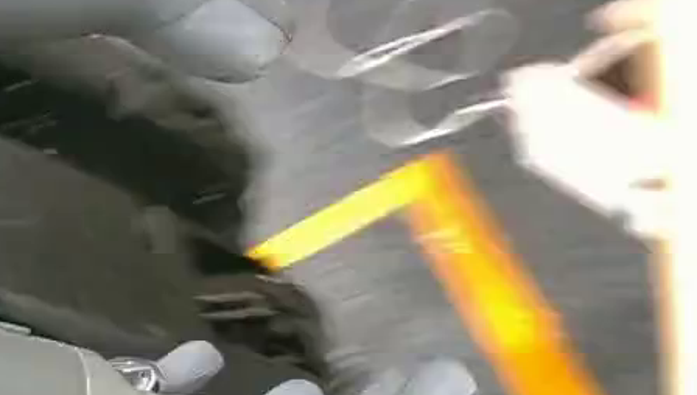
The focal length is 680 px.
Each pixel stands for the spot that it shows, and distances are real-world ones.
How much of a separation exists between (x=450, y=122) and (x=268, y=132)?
0.339 metres

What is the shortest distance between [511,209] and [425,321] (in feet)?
0.623

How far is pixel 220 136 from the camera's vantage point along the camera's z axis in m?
0.436

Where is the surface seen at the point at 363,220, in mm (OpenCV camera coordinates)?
(19, 33, 974)

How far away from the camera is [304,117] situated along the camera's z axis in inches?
47.29

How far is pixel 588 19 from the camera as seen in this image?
1.084 m

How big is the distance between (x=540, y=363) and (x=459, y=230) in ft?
0.715

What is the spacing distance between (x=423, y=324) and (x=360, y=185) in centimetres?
27.4

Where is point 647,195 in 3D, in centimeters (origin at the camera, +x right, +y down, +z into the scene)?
(31.9, -0.2, 74.8)

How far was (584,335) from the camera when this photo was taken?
2.436ft

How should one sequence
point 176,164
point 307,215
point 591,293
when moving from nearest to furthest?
point 176,164, point 591,293, point 307,215

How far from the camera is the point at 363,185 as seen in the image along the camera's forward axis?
102.3 cm

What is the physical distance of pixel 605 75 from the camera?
0.791 meters

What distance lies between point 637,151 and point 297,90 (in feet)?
2.244

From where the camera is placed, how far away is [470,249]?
87.2 centimetres

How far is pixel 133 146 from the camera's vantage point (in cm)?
39.6

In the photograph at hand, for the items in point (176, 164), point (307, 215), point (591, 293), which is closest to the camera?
point (176, 164)

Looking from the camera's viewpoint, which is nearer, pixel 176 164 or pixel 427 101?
pixel 176 164

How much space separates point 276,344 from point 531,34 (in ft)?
3.060

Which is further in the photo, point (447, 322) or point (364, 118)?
point (364, 118)

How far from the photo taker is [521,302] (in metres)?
0.795

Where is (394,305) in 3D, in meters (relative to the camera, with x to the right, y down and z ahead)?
(0.056, 0.137, 0.856)
